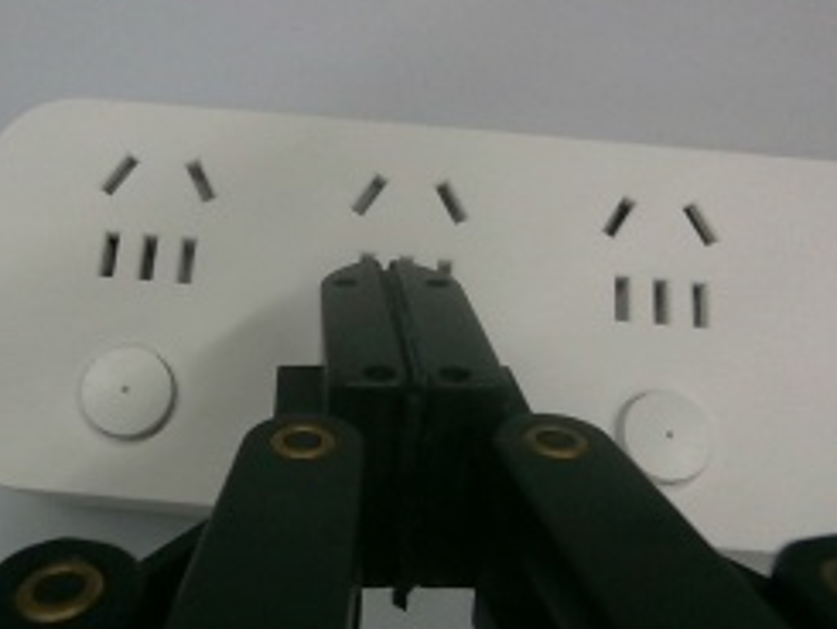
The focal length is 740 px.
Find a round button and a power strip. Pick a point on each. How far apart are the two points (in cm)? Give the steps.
Round button: pixel (128, 387), depth ~ 11.6 cm
Power strip: pixel (770, 312), depth ~ 12.1 cm
Difference across the image ~ 10.5 cm
Depth difference = 12.1 - 11.6 = 0.5 cm
Distance = sqrt(difference across the image**2 + depth difference**2) = sqrt(10.5**2 + 0.5**2) = 10.5 cm
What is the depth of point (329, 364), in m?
0.085
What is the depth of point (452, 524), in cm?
8.2
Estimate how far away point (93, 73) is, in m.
0.165
